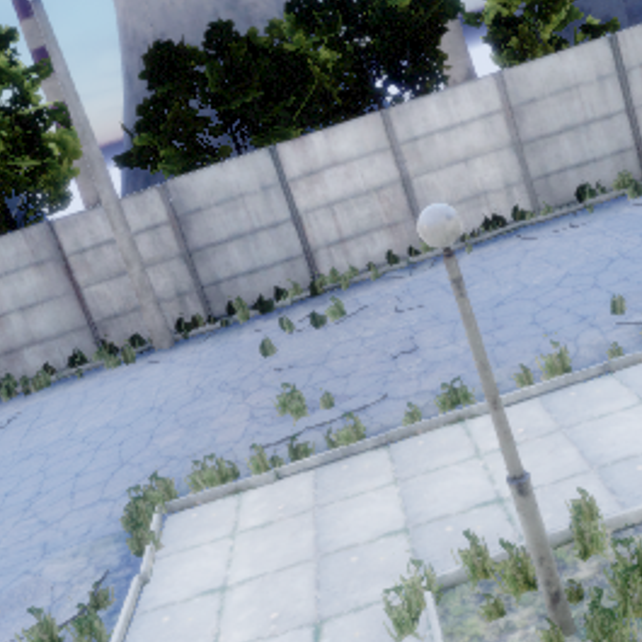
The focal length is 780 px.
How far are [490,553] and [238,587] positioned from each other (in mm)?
2700

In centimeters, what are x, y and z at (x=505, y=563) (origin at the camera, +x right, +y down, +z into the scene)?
(155, 198, 685)

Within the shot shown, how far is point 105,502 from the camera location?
455 inches

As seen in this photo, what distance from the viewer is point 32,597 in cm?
965

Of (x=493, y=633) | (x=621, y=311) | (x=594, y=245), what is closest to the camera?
(x=493, y=633)

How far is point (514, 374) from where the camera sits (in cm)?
1047

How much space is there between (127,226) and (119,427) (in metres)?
5.51

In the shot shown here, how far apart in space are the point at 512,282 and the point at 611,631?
9.87 m

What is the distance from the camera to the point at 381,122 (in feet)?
61.3

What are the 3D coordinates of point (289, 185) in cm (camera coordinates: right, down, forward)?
(-78, -346, 1906)

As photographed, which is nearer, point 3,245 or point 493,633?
point 493,633

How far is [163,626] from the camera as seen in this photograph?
8.23 meters

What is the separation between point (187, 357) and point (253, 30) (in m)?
10.0

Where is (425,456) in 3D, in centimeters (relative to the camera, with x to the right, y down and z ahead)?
(126, 157, 966)

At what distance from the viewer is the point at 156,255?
763 inches

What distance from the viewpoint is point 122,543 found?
33.4 feet

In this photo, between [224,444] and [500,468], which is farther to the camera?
[224,444]

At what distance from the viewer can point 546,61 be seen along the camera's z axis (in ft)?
59.6

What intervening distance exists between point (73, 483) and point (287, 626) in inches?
245

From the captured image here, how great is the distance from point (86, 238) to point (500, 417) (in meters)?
15.4

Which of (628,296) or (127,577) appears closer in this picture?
(127,577)

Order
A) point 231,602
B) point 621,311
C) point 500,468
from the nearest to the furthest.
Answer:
point 231,602 < point 500,468 < point 621,311

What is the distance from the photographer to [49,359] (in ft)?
66.3
